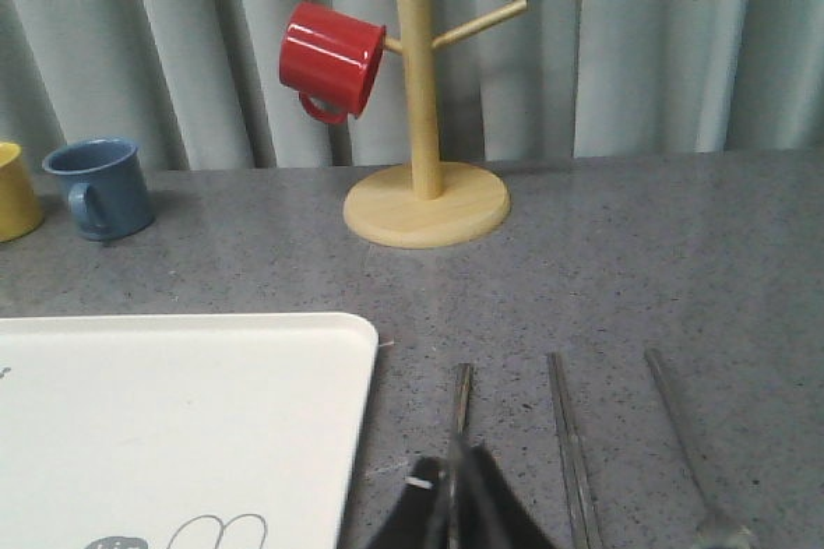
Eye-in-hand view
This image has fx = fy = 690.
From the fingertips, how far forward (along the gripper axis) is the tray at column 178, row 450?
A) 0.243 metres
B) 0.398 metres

A) 0.243 metres

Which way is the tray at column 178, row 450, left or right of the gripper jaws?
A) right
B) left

B) left

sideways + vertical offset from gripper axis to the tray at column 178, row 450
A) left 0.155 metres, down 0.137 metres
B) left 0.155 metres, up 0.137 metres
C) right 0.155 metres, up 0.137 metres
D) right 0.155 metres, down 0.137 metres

A) left 0.155 metres, down 0.137 metres

